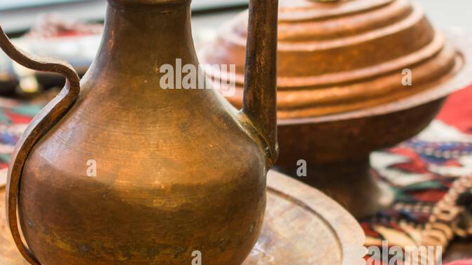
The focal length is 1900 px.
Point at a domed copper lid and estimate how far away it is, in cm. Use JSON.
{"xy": [344, 52], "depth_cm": 144.8}
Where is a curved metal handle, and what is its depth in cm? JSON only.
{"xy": [69, 92], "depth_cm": 114.0}
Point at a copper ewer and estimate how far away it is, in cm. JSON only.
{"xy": [131, 132], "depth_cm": 111.1}
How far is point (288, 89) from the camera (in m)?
1.43
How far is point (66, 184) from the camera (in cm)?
110.9
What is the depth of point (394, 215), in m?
1.50
